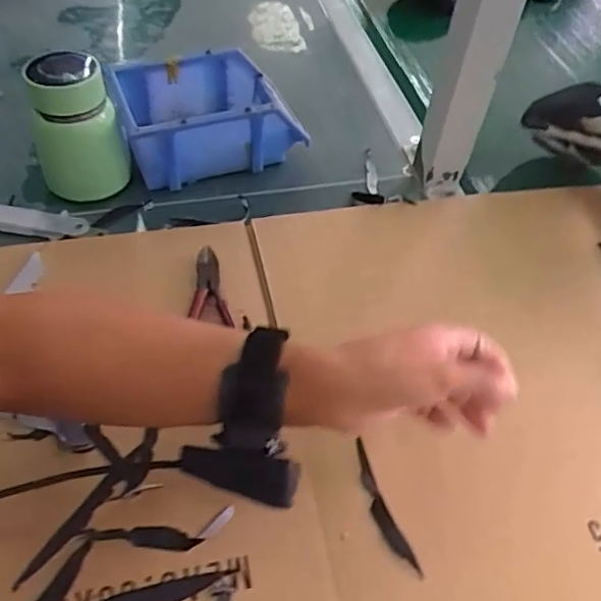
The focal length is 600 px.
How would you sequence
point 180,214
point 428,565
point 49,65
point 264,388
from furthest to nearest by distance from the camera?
point 180,214
point 49,65
point 428,565
point 264,388

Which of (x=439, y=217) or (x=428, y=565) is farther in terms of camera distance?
(x=439, y=217)

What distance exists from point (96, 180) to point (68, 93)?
88 mm

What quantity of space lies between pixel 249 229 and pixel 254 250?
2.0 centimetres

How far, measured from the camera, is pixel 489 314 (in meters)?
0.568

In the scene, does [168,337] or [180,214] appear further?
[180,214]

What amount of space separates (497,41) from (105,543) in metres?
0.487

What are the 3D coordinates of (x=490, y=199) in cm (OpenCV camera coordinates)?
(18.8, -10.1, 59.0)

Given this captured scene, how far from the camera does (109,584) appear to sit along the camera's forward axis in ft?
1.179

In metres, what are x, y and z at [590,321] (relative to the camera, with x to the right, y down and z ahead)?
(0.256, 0.018, 0.526)

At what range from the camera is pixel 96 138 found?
0.535 m

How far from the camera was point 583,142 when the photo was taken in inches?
23.38

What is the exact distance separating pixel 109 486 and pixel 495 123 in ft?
2.864

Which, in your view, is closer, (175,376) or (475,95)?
(175,376)

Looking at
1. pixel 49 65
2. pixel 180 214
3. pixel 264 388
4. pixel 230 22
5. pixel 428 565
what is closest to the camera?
pixel 264 388

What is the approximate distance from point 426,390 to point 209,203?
12.91 inches

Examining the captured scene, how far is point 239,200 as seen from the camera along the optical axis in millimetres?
584

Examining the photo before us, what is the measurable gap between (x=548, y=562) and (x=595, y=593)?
3.1 centimetres

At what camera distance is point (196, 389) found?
14.17 inches

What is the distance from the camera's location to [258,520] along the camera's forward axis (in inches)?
15.25

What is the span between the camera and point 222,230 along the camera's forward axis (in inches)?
21.81

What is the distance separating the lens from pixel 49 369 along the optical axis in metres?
0.340

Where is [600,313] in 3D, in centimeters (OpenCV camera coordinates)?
(26.7, 1.1, 52.9)
